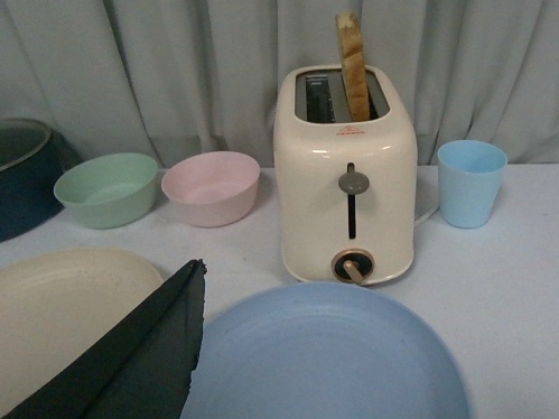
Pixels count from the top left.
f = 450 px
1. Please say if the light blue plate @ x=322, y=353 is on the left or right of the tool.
left
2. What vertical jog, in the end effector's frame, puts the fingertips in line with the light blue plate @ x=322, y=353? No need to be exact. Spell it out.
down: two hundred sixty millimetres
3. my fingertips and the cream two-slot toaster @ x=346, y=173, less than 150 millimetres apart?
no
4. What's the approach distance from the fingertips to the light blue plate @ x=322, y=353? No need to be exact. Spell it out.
one hundred seventy millimetres
